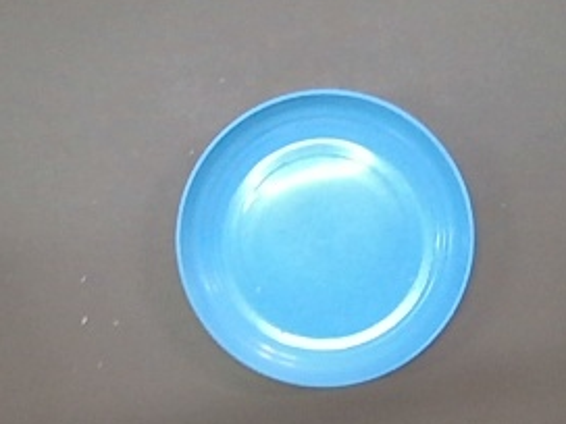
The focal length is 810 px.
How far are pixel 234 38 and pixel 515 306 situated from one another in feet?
0.876

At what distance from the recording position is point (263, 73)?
566 mm

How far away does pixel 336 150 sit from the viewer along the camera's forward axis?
1.828ft

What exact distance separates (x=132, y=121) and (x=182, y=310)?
0.448 ft

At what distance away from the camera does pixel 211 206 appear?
0.555 meters

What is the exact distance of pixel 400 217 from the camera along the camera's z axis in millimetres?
556

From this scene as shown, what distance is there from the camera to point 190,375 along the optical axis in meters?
0.567

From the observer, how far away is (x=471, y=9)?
1.845 ft

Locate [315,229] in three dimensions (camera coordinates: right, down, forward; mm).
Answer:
(22, 13, 559)

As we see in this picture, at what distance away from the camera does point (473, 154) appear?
0.562 meters

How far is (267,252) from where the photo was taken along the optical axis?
55.9 cm

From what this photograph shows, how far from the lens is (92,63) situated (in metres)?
0.570

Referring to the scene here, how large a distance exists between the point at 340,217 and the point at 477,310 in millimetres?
116

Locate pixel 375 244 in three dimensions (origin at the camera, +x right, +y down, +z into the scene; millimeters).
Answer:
(63, 23, 557)

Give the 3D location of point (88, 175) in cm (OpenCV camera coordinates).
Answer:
(-13.7, -2.5, 57.0)

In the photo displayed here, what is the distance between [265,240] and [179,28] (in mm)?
156

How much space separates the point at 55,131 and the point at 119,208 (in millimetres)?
70

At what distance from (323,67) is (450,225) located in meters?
0.137
